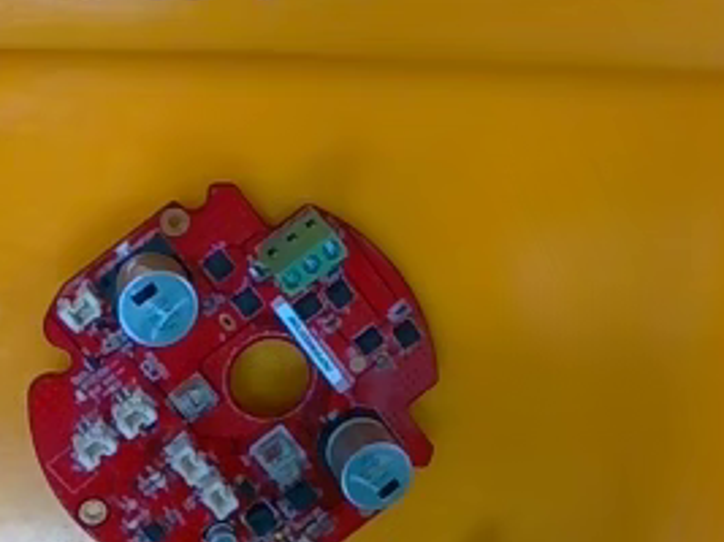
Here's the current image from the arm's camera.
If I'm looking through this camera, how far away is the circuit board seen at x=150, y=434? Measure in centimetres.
approximately 23.6 cm
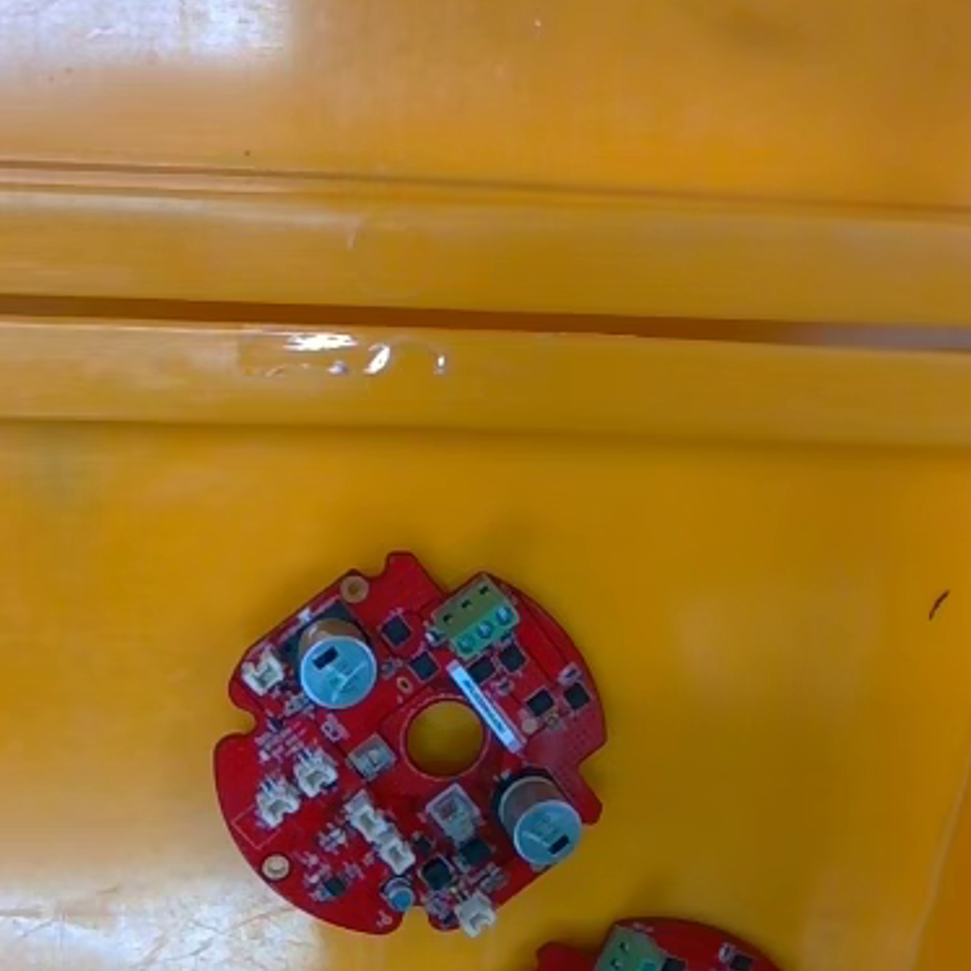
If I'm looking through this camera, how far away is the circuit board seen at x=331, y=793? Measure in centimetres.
approximately 23.7 cm
